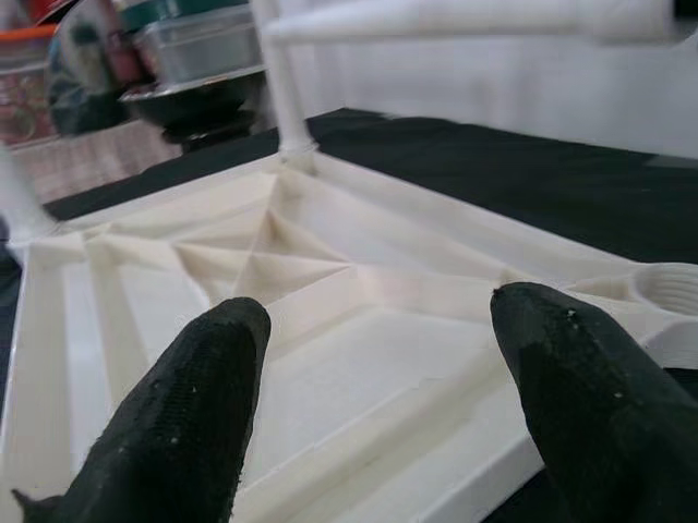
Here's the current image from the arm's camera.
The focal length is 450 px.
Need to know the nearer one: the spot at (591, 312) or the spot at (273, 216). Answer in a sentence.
Between the spot at (591, 312) and the spot at (273, 216), the one more in the foreground is the spot at (591, 312).
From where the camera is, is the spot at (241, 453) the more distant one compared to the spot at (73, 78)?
No.
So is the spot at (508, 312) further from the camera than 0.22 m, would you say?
No.
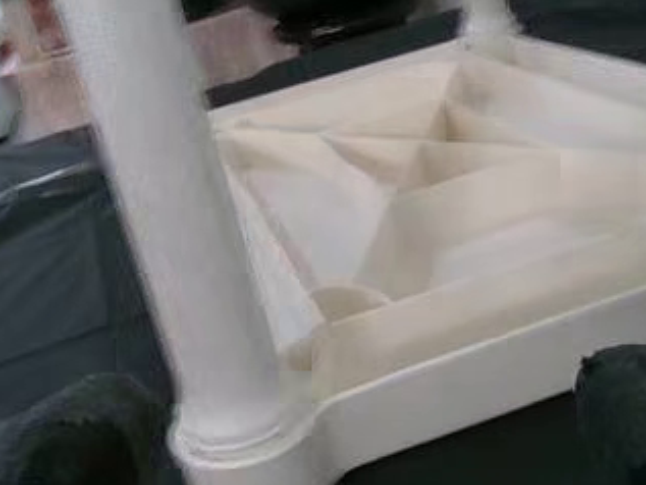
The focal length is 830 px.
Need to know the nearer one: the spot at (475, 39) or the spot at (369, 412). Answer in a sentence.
Between the spot at (475, 39) and the spot at (369, 412), the one more in the foreground is the spot at (369, 412).
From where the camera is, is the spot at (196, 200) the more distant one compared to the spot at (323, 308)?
No.
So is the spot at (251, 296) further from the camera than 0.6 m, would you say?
No.
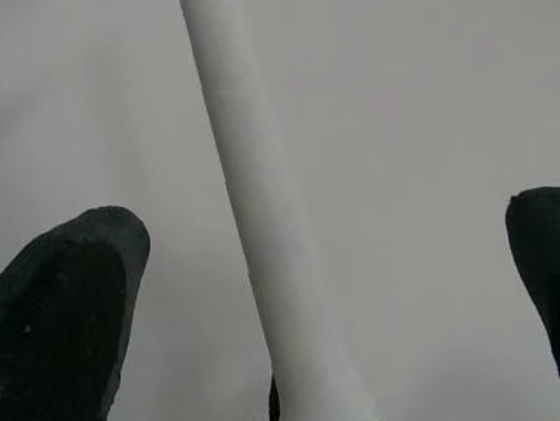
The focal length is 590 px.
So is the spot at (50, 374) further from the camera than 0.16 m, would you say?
No.
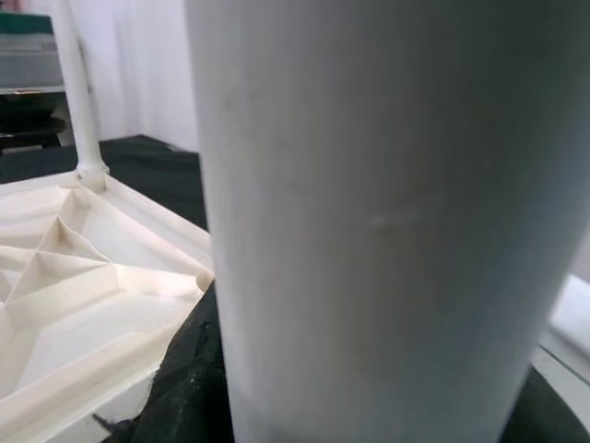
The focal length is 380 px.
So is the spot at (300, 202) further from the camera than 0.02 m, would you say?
Yes.
